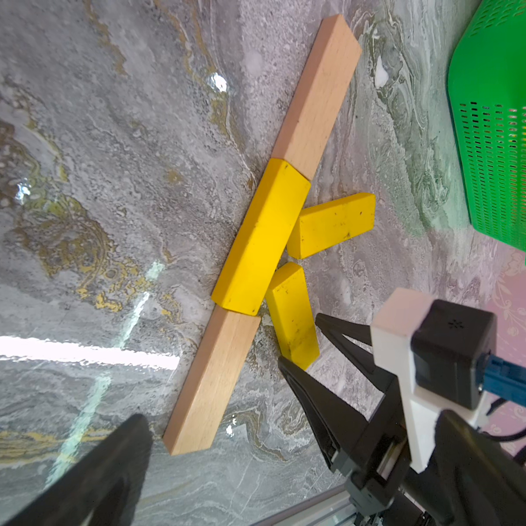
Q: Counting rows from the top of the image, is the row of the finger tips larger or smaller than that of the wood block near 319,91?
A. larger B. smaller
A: A. larger
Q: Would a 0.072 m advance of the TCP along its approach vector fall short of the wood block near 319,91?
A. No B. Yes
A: B. Yes
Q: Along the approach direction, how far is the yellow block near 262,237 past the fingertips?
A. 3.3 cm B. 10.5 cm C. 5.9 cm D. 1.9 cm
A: B. 10.5 cm
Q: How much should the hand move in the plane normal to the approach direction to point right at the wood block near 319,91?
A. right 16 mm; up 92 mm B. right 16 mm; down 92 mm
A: A. right 16 mm; up 92 mm
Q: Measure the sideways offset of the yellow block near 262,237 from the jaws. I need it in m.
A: Left 0.019 m
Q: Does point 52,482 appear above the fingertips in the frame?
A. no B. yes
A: A. no
